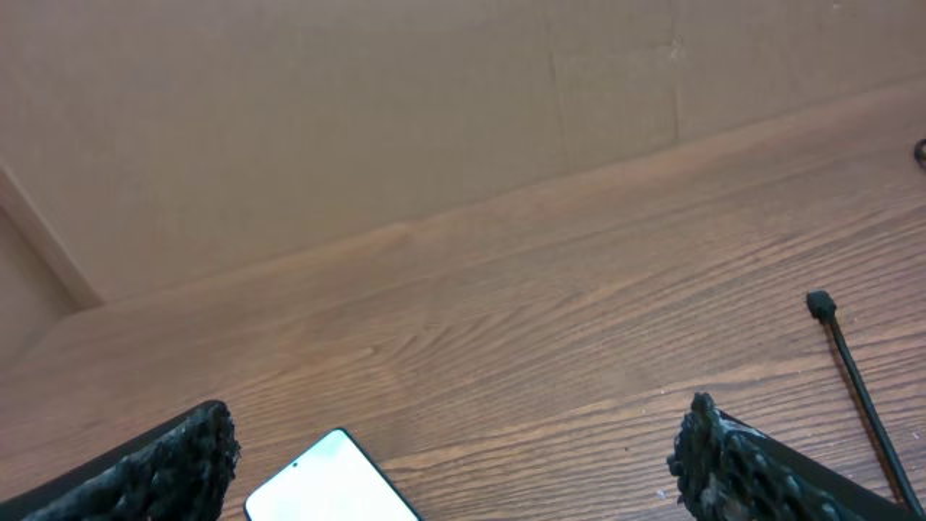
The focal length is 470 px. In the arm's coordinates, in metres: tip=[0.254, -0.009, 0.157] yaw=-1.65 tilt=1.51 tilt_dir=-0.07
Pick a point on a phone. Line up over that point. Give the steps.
Phone: at (329, 486)
Going straight down, the gripper lands: below the image
Error right in the image ~ -0.121 m
Error up in the image ~ 0.110 m
Image right, in the arm's axes = (cos(yaw), sin(yaw)) = (cos(-1.65), sin(-1.65)) = (-0.079, -0.997)
Image up, in the arm's axes = (-sin(yaw), cos(yaw)) = (0.997, -0.079)
Move = error right * image right + error up * image up = -0.121 * (-0.079, -0.997) + 0.110 * (0.997, -0.079) = (0.119, 0.112) m
New position = tip + move = (0.254, -0.009) + (0.119, 0.112) = (0.373, 0.103) m
Length of the move = sqrt(0.119**2 + 0.112**2) = 0.163 m
Lined up to begin with (within 0.02 m)? 0.163 >= 0.02, so no
